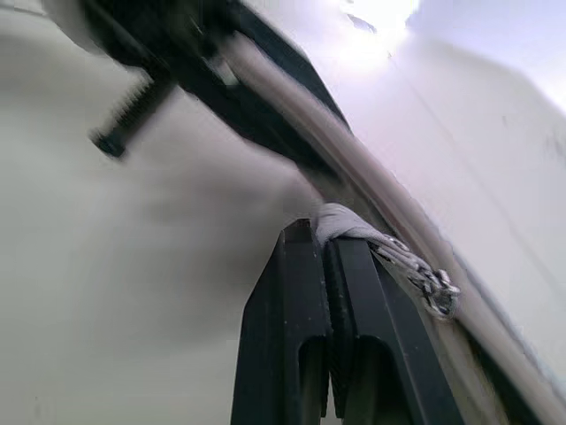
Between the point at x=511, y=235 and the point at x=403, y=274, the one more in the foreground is the point at x=403, y=274.
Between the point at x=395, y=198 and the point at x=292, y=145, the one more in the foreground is the point at x=395, y=198.
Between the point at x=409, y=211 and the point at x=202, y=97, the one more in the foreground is the point at x=409, y=211.
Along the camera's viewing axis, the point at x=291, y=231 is 0.079 m out.
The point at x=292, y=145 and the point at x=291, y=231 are 0.042 m apart.
